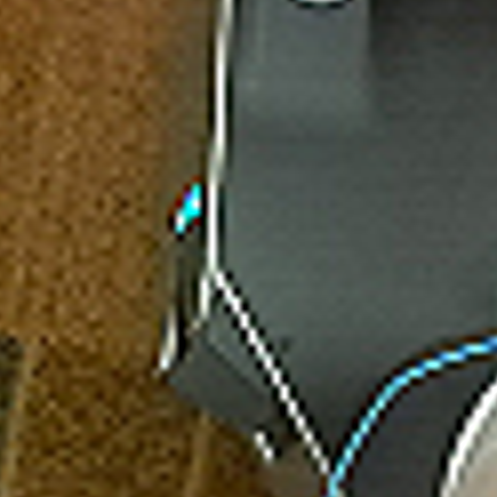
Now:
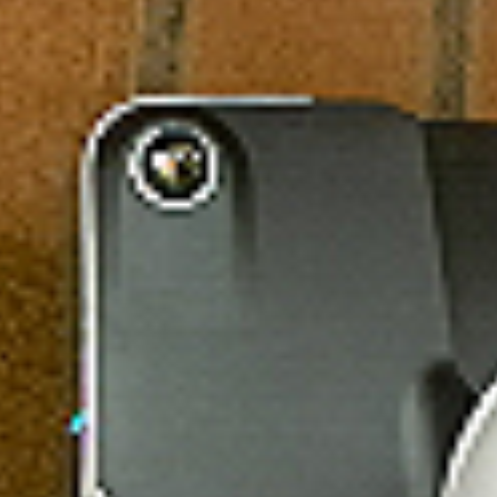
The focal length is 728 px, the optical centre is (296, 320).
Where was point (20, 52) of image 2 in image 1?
[100, 150]
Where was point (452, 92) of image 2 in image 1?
out of view
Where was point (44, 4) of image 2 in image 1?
[128, 96]
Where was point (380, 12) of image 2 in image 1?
hidden
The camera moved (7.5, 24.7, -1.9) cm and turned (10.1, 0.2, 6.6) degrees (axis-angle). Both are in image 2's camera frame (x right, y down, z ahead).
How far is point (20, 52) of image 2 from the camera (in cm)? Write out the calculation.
In image 1: (100, 150)
Lens distortion: small
With the camera's turn undone = (100, 150) rotated by (-10.1, -0.2, -6.6) degrees = (91, 304)
Shift in y = 304 - 52 = 252 px
Pixels from centre = 304 - 320 = -16 px
Depth = (focal length * move down - pixels from centre * move ahead) / shift = (728 * 24.7 - (-16) * (-1.9)) / 252 = (17981.6 - 30.4) / 252 = 17951.2 / 252 = 71.2 cm
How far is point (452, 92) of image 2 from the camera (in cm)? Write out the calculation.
In image 1: out of view, so can't triangulate
Estimated depth: about 82.5 cm
